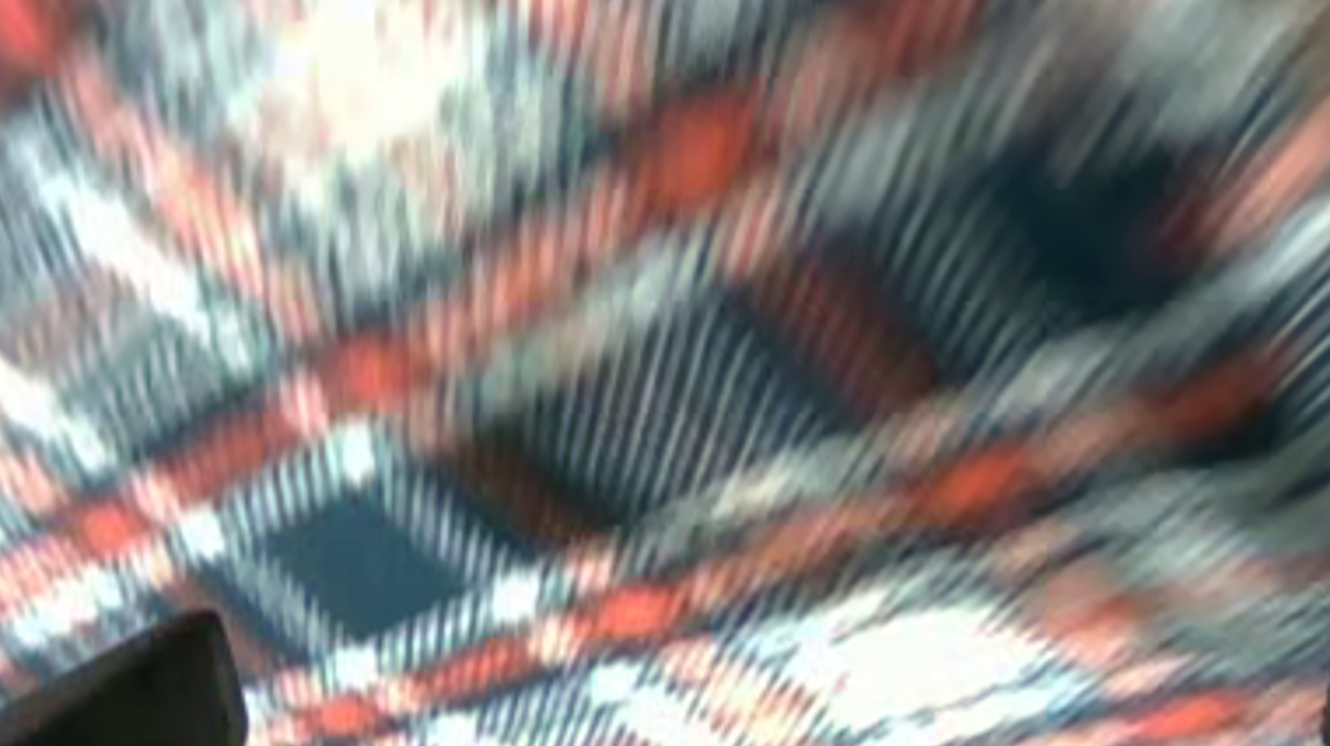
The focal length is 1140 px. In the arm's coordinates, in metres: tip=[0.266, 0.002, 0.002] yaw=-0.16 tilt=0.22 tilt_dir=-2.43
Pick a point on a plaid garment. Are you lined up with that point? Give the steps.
Plaid garment: pixel (537, 190)
Spot straight below the gripper: (831, 543)
Gap right in the image ≈ -0.024 m
Gap up in the image ≈ 0.036 m
Image right, in the arm's axes = (cos(yaw), sin(yaw)) = (cos(-0.16), sin(-0.16)) = (0.987, -0.159)
Image up, in the arm's axes = (-sin(yaw), cos(yaw)) = (0.159, 0.987)
Move = gap right · image right + gap up · image up = -0.024 · (0.987, -0.159) + 0.036 · (0.159, 0.987) = (-0.018, 0.039) m
Goal = tip + move = (0.266, 0.002) + (-0.018, 0.039) = (0.248, 0.041) m
Distance to move = √((-0.018)² + 0.039²) = 0.043 m
Lined up (within 0.02 m)? 0.043 ≥ 0.02, so no
